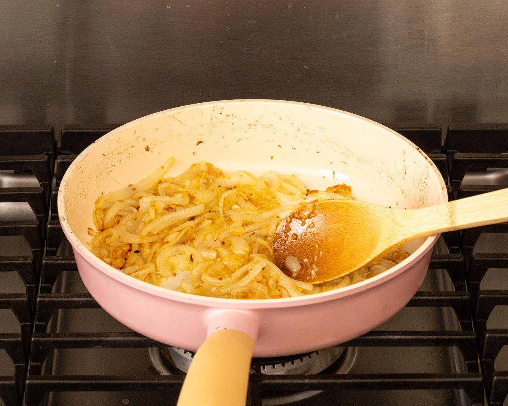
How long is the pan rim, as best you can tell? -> Approximately 25.7 cm.
